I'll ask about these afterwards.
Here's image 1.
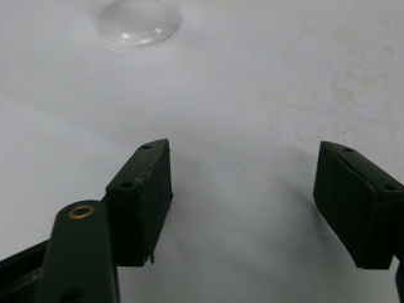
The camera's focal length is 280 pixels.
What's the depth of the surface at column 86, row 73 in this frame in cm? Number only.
14

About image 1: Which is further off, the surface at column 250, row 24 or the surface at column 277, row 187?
surface at column 250, row 24

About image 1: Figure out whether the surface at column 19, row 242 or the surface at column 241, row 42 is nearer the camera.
surface at column 19, row 242

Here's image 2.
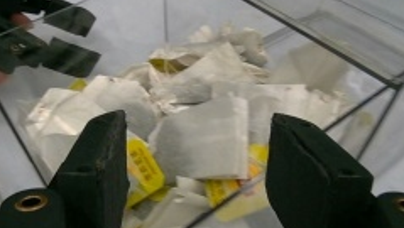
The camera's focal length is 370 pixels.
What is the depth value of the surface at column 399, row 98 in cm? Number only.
15

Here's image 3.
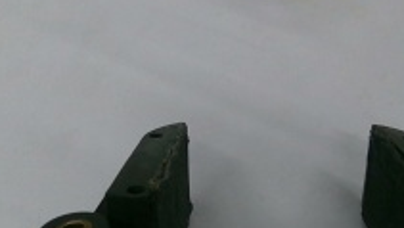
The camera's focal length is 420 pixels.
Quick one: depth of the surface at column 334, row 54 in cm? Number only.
14

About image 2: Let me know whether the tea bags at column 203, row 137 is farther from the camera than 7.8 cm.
Yes.

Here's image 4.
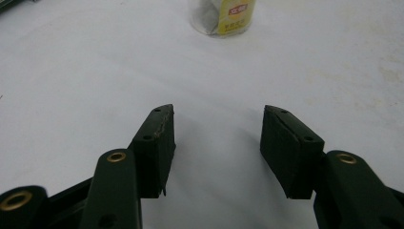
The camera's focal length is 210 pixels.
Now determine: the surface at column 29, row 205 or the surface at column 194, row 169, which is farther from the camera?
surface at column 194, row 169

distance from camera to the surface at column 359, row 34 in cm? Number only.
15

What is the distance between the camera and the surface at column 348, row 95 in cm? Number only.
13

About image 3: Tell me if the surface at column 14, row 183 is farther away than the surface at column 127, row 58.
No.

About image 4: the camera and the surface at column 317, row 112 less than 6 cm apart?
No.

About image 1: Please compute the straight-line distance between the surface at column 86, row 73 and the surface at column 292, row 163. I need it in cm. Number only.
11

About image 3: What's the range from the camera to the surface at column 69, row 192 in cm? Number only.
12

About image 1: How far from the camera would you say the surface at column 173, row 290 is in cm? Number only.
9

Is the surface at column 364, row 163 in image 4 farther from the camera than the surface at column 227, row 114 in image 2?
No.

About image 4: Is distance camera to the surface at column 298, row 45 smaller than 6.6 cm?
No.

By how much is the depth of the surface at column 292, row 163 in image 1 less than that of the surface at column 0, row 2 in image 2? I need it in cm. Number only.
16

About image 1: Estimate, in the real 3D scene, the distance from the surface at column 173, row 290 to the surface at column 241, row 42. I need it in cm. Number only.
13

